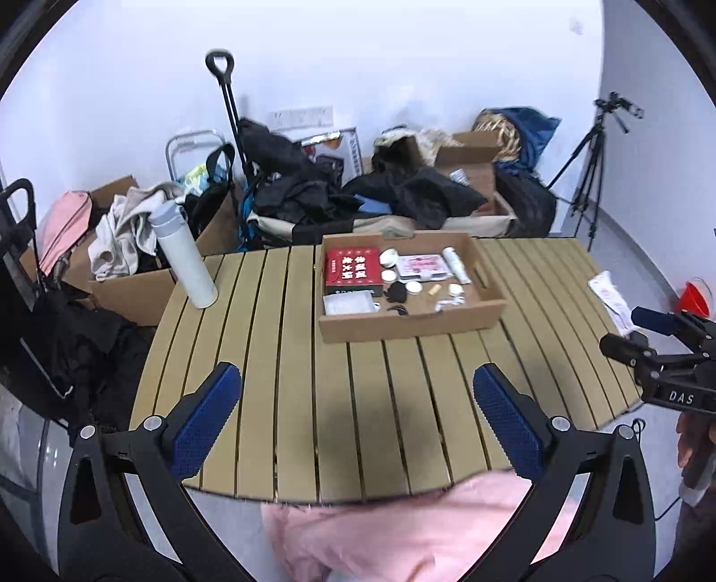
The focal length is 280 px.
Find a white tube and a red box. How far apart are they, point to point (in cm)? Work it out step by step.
White tube: at (456, 265), depth: about 54.3 cm
Red box: at (352, 267), depth: about 53.1 cm
Gap in the image plane: about 21.3 cm
Depth gap = 54.3 - 53.1 = 1.2 cm
Total distance = sqrt(gap in the image plane^2 + depth gap^2) = sqrt(21.3^2 + 1.2^2) = 21.3 cm
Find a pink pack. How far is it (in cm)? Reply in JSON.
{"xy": [423, 265], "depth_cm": 54.5}
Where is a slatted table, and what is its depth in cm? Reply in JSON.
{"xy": [277, 394], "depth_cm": 39.0}
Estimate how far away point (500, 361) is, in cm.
41.2
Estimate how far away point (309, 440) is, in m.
0.336
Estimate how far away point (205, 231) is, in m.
0.703
